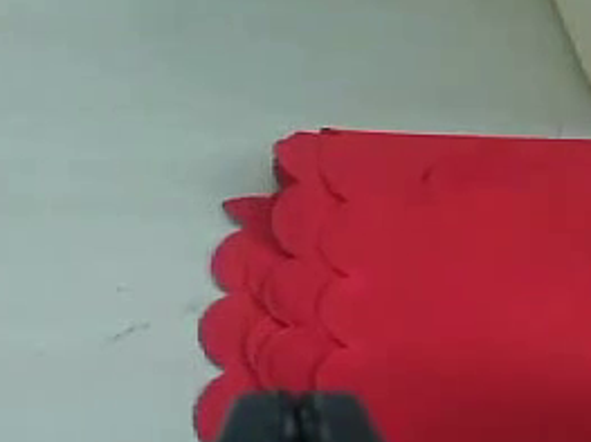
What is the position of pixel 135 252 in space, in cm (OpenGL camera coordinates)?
(-5.9, -1.1, -40.7)

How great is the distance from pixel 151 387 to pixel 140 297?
0.142ft

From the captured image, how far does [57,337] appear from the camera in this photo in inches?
14.60

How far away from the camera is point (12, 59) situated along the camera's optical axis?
0.517 m

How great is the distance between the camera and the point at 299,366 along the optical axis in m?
0.358

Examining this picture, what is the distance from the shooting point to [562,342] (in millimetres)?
368

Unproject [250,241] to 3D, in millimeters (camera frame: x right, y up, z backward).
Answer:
(-17, -7, -411)

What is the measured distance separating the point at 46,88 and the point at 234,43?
0.095 metres

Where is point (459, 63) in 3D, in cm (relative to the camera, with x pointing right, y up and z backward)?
(7.8, 7.5, -52.6)

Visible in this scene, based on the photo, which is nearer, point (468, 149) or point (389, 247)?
point (389, 247)

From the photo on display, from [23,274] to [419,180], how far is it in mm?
155

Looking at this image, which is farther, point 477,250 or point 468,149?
point 468,149

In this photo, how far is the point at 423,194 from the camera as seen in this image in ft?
1.404

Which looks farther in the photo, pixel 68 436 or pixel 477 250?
pixel 477 250

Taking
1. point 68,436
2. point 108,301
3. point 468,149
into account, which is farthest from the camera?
point 468,149

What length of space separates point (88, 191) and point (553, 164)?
187 mm

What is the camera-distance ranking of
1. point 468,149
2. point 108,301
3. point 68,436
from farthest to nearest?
point 468,149 → point 108,301 → point 68,436

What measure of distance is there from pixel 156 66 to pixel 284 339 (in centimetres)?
19.6

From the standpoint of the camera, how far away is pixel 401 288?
0.387 meters

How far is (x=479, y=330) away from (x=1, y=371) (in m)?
0.157

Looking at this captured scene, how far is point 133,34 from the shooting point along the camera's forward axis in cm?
54.0

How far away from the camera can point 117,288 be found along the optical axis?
39.1cm

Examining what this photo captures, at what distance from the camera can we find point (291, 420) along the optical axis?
4.24 inches
